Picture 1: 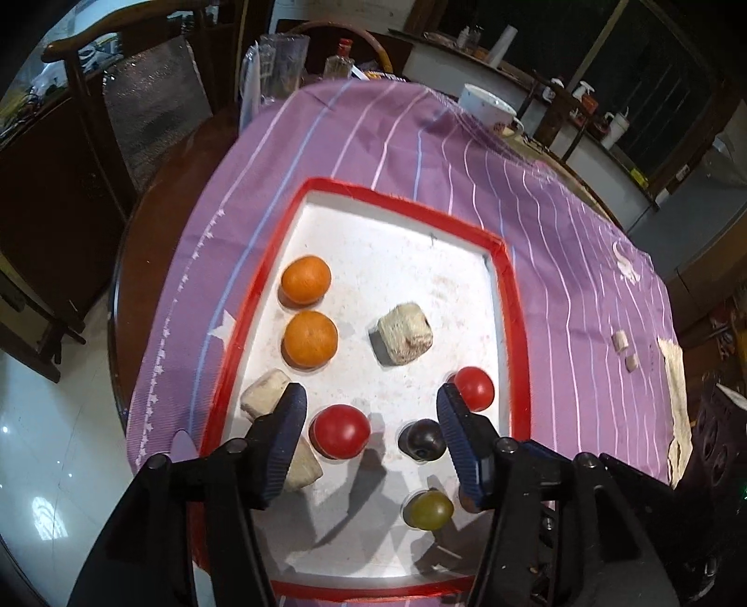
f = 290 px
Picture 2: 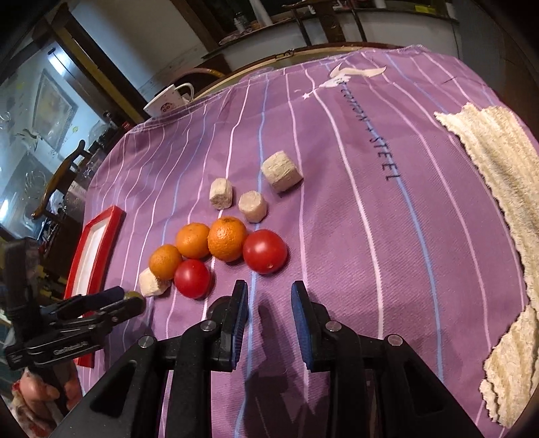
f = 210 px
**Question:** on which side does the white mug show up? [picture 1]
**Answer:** right

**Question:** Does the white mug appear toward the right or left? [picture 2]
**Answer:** left

